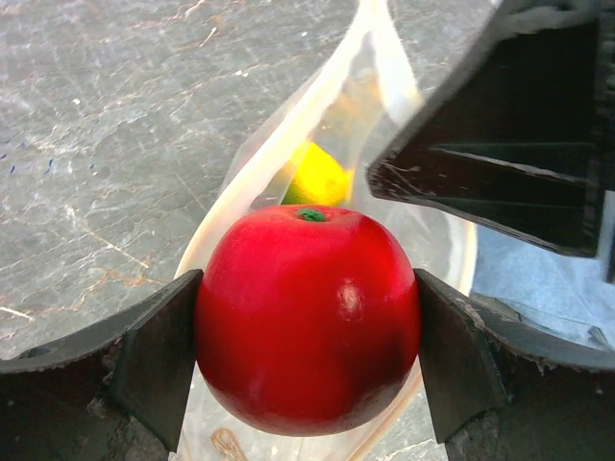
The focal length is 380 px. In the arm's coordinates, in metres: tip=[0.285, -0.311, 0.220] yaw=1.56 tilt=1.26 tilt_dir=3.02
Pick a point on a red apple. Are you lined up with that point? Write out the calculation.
Red apple: pixel (307, 307)
Spot straight below the gripper: (307, 278)
Offset right in the image ≈ -0.015 m
Offset up in the image ≈ -0.018 m
Image right, in the arm's axes = (cos(yaw), sin(yaw)) = (cos(1.56), sin(1.56)) = (0.011, 1.000)
Image up, in the arm's axes = (-sin(yaw), cos(yaw)) = (-1.000, 0.011)
Move = offset right × image right + offset up × image up = -0.015 × (0.011, 1.000) + (-0.018) × (-1.000, 0.011) = (0.018, -0.015) m
Goal = tip + move = (0.285, -0.311) + (0.018, -0.015) = (0.303, -0.326) m
Length of the move = √(0.018² + (-0.015)²) = 0.023 m
Lined up (within 0.02 m)? 0.023 ≥ 0.02, so no
